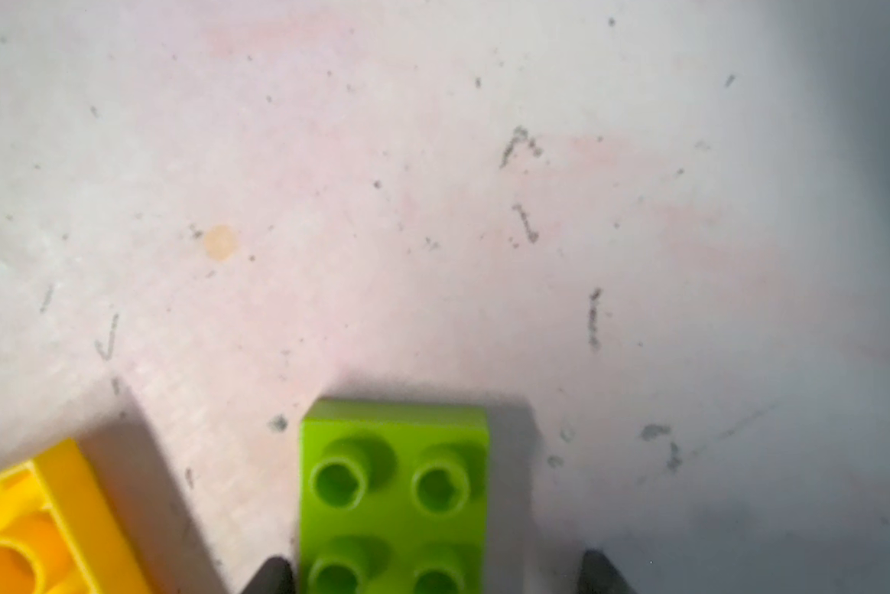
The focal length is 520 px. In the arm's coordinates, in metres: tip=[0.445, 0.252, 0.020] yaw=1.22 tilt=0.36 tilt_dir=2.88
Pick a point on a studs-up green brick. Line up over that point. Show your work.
Studs-up green brick: at (391, 461)
Spot straight below the gripper: (418, 582)
Gap right in the picture ≈ -0.004 m
Gap up in the picture ≈ 0.024 m
Picture right, in the arm's axes = (cos(yaw), sin(yaw)) = (cos(1.22), sin(1.22)) = (0.344, 0.939)
Picture up, in the arm's axes = (-sin(yaw), cos(yaw)) = (-0.939, 0.344)
Move = gap right × picture right + gap up × picture up = -0.004 × (0.344, 0.939) + 0.024 × (-0.939, 0.344) = (-0.024, 0.004) m
Target = tip + move = (0.445, 0.252) + (-0.024, 0.004) = (0.421, 0.256) m
Length of the move = √((-0.024)² + 0.004²) = 0.024 m
Already lined up (within 0.02 m)? 0.024 ≥ 0.02, so no
